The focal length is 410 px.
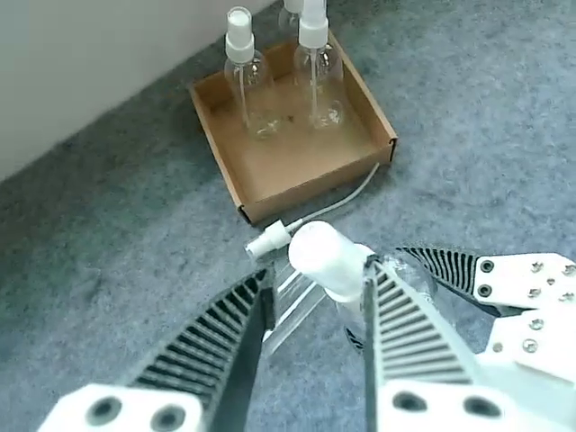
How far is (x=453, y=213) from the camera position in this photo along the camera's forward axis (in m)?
0.362

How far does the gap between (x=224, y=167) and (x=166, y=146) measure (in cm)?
10.7

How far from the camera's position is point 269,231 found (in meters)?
0.366

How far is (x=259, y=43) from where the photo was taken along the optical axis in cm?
47.0

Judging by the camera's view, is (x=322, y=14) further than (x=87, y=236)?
No

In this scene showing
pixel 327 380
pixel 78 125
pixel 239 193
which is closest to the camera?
pixel 327 380

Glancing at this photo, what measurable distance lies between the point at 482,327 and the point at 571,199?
0.450 ft

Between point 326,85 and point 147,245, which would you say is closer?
point 326,85

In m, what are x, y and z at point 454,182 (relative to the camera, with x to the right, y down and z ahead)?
(0.152, -0.032, 0.372)

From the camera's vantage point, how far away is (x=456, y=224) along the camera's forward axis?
0.358 meters

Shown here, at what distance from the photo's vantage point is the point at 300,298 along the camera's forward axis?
1.180 feet

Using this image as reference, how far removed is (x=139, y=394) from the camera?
77 millimetres

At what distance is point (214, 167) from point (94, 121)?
166mm

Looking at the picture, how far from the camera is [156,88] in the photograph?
18.64 inches

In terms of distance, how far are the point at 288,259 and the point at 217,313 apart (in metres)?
0.267

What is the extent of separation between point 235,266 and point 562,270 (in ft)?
0.913

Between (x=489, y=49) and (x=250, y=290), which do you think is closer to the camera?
(x=250, y=290)

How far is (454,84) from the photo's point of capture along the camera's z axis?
1.333 ft

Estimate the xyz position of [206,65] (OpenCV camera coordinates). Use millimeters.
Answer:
(-94, -176, 474)

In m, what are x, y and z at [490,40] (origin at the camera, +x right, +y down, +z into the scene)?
(0.207, -0.180, 0.416)

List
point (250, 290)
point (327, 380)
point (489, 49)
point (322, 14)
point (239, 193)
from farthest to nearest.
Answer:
point (489, 49) → point (239, 193) → point (327, 380) → point (322, 14) → point (250, 290)

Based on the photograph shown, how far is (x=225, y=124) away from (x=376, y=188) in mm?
175

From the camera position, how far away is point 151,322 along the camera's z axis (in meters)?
0.376
